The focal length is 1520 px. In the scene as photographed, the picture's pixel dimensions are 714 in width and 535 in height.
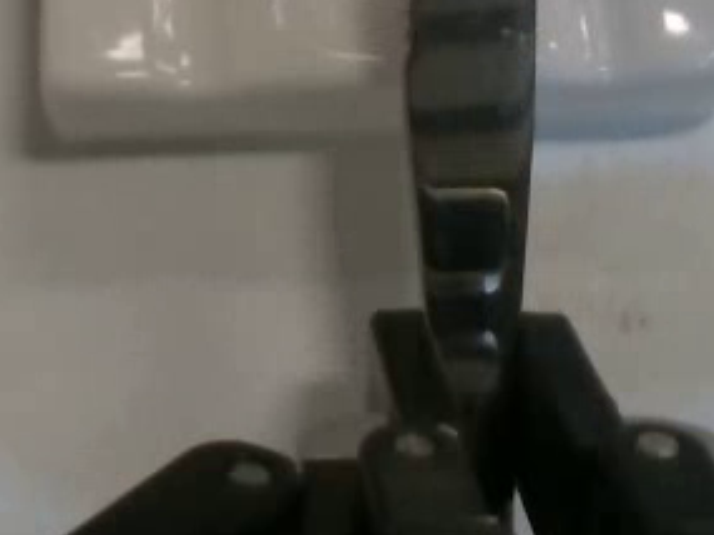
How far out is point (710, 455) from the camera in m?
0.143

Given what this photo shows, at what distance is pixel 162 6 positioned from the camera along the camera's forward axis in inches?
7.98

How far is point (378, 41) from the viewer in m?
0.204

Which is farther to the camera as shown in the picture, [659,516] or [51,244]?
[51,244]

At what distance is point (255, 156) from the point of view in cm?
21.8

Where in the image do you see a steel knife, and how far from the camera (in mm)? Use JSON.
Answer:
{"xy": [473, 26], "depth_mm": 176}

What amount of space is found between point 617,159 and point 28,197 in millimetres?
85

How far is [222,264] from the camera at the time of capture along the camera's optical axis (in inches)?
8.48

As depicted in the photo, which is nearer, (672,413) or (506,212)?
(506,212)

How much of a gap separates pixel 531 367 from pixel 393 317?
0.021 metres

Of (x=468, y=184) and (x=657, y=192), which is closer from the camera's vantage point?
(x=468, y=184)

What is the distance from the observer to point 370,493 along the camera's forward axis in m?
0.132

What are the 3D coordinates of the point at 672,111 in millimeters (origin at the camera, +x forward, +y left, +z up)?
(219, -44, 22)

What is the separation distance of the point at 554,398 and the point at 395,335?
24 millimetres

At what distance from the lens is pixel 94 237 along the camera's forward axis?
0.214 m

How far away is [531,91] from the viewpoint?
0.587ft

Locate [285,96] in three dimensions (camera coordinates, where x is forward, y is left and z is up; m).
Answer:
(0.205, 0.010, 0.023)

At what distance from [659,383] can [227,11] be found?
0.261ft
